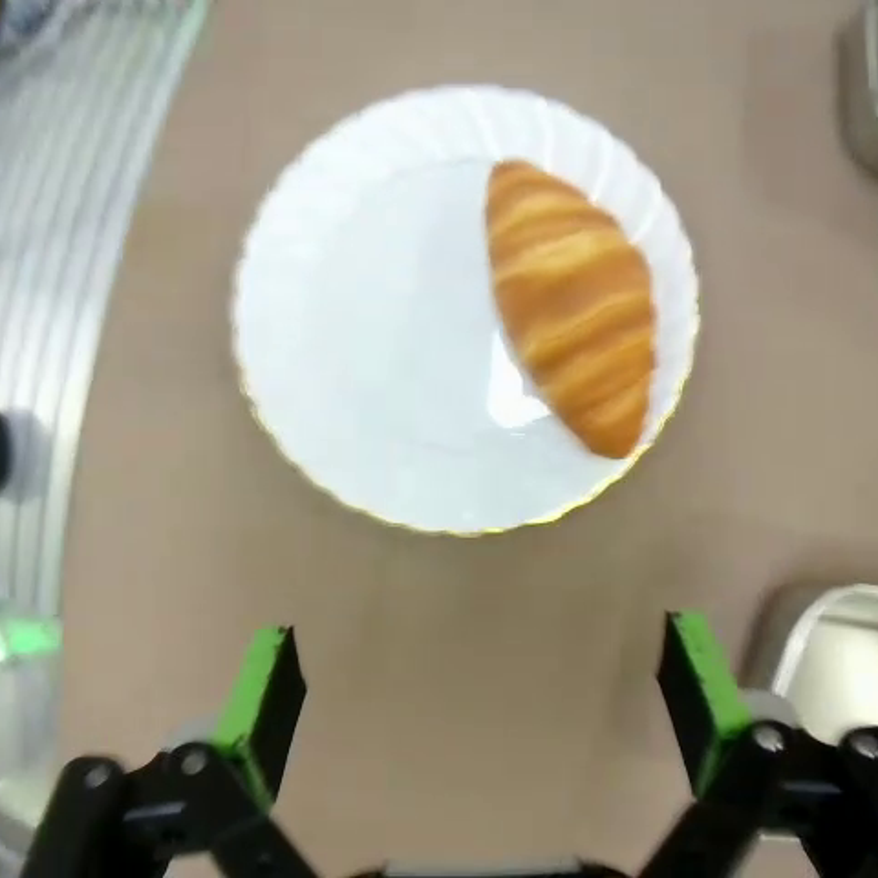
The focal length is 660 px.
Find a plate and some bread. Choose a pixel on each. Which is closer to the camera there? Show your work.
Plate: at (381, 379), depth ≈ 31.4 cm
Bread: at (573, 284), depth ≈ 26.2 cm
Compare the depths: 26.2 < 31.4
Answer: bread
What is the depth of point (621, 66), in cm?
30.8
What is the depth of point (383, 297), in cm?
31.6
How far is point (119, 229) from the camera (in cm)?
49.2
